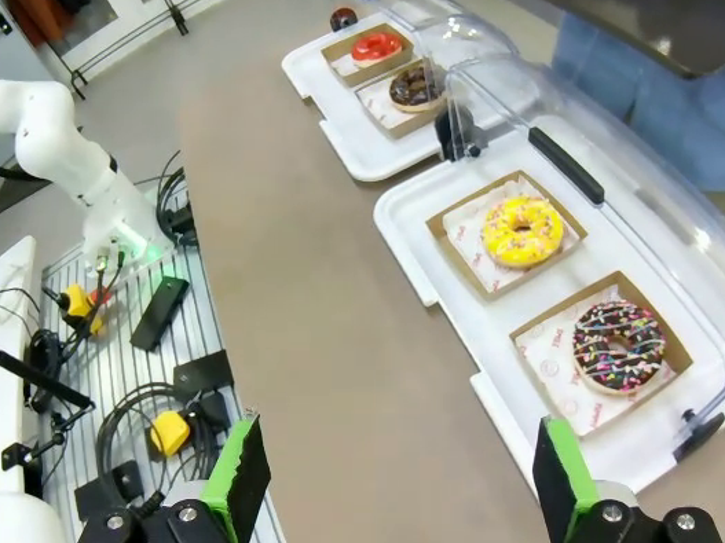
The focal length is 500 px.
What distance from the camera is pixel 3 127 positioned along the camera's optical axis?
2.243 feet

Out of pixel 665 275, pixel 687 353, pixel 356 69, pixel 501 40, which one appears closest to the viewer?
pixel 665 275

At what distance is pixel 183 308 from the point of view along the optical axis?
2.878 feet

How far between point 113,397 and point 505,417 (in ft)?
2.29

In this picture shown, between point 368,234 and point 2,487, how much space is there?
0.80 metres

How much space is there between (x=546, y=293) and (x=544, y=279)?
0.69 inches

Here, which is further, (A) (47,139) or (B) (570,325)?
(A) (47,139)

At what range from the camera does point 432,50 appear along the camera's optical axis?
55.2cm

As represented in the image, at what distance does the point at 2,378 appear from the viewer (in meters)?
0.84

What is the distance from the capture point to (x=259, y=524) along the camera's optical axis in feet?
2.02

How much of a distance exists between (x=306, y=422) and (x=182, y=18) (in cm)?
408.3

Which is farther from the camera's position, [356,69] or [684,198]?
[356,69]

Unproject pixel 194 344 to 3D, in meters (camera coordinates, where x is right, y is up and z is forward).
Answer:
(-0.290, -0.124, 0.821)

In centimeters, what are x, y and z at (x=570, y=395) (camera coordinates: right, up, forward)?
(20.3, -12.0, 44.9)

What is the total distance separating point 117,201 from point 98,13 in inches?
146.92

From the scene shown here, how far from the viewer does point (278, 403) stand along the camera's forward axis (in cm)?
54.7

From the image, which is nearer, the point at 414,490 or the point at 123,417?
the point at 414,490

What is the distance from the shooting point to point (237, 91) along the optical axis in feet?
3.17

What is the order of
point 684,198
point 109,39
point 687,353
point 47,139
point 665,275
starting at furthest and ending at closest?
1. point 109,39
2. point 47,139
3. point 687,353
4. point 684,198
5. point 665,275

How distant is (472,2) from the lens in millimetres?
2531

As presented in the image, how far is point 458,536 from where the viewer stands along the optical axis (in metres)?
0.41

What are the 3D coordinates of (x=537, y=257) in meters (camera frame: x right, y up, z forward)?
(0.189, 0.016, 0.518)

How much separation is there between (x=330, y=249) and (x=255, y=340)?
0.15 m
